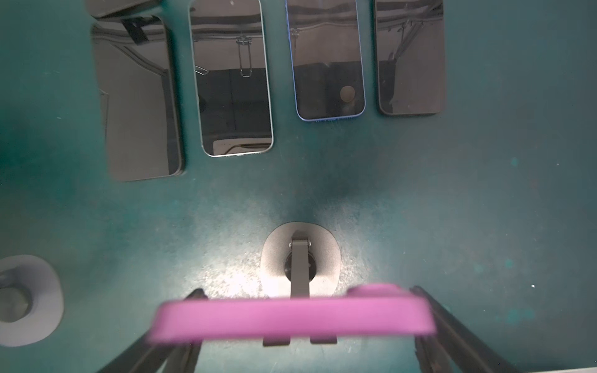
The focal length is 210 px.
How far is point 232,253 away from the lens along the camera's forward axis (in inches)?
8.53

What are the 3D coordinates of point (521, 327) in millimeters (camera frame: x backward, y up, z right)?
(-228, -150, 232)

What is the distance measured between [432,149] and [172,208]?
0.908 feet

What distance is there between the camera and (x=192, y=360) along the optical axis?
0.267 feet

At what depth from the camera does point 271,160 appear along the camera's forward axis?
0.218 m

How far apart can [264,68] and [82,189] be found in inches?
8.54

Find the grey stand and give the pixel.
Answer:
(326, 255)

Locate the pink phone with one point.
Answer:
(295, 319)

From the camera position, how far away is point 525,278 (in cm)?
22.9

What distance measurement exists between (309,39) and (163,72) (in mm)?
150

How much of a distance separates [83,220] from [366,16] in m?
0.351

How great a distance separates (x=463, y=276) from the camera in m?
0.226

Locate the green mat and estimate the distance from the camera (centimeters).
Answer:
[484,193], 22.7 centimeters

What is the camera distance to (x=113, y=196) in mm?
213

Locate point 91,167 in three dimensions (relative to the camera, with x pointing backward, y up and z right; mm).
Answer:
(-212, 14, -218)

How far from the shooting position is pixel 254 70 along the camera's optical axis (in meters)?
0.213

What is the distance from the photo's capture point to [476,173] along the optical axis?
0.226 metres
